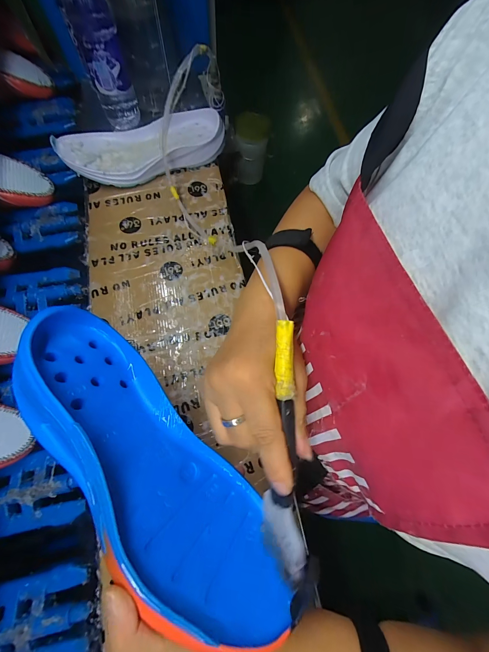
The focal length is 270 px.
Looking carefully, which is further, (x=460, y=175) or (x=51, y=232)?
(x=51, y=232)

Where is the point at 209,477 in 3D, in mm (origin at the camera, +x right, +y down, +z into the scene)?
(-29, 125, 225)

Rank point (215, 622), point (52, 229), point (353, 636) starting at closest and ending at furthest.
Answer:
point (215, 622)
point (353, 636)
point (52, 229)

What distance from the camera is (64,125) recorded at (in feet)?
1.877

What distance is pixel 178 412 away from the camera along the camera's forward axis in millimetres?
361

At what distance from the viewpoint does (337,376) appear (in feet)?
0.586

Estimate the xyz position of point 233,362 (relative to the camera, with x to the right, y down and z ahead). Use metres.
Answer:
(-0.007, 0.023, 0.171)

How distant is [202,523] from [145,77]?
68.2 centimetres

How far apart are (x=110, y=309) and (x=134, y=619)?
0.339 meters

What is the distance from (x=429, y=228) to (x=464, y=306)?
4.7 cm

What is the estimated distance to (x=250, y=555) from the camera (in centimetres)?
20.0

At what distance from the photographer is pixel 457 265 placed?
139 mm

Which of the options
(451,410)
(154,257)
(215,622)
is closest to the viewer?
(451,410)

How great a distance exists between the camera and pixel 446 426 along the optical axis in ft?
0.423

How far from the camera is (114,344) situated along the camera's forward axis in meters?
0.241

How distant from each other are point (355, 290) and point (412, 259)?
0.034 metres

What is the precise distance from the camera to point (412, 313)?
0.144m

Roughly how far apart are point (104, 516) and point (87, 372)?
0.103 metres

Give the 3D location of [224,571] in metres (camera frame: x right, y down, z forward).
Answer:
(-0.014, 0.168, 0.186)

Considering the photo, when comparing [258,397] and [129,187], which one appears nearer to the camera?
[258,397]

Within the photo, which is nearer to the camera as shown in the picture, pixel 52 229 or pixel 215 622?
pixel 215 622

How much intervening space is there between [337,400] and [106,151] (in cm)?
54.4

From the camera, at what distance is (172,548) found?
180 mm
